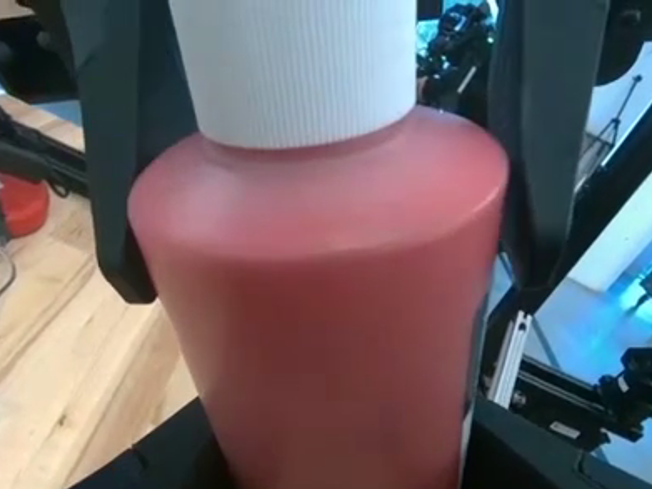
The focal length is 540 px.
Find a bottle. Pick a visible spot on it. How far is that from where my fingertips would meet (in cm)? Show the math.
Where the fingertips would meet: at (352, 400), depth ≈ 11.0 cm
Bottle: at (315, 211), depth ≈ 5.7 cm
Forward = object depth - fingertip depth = 5.7 - 11.0 = -5.3 cm
Right of the fingertips ≈ -0.9 cm
Down from the fingertips ≈ -2.9 cm
Total distance = sqrt(forward^2 + right^2 + down^2) = sqrt((-5.3)^2 + (-0.9)^2 + (-2.9)^2) = 6.1 cm
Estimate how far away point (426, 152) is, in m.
0.06
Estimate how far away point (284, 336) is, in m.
0.06
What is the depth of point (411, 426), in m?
0.07
